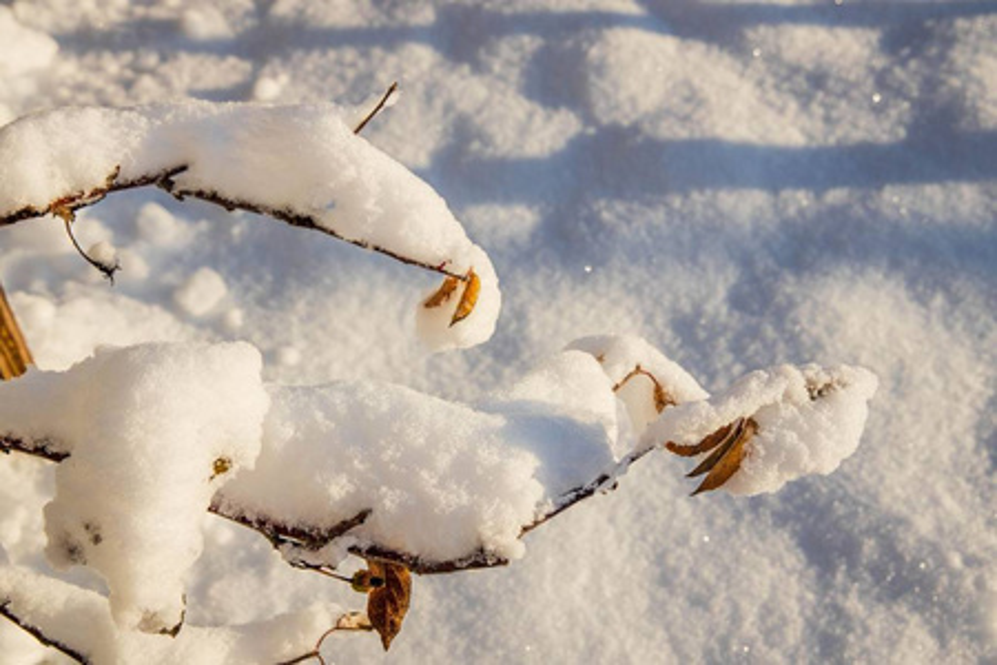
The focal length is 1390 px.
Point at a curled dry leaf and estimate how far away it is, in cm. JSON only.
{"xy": [721, 453], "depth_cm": 59.1}
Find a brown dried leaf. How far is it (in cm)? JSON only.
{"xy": [388, 599], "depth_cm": 61.8}
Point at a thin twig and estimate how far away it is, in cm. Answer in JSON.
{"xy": [87, 258], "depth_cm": 58.7}
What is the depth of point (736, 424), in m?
0.584
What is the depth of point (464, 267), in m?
0.587
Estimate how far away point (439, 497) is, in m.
0.567
